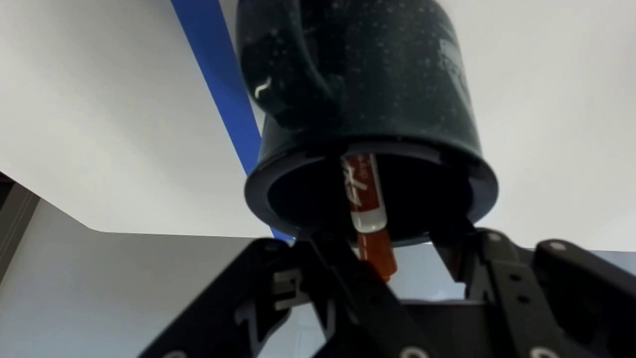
- nearer the camera, point (2, 292) or the marker: marker
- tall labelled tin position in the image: Not in the image.
- point (151, 299)-point (357, 192) closer to camera: point (357, 192)
- point (243, 120) range from camera (m): 0.25
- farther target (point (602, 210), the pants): Not in the image.
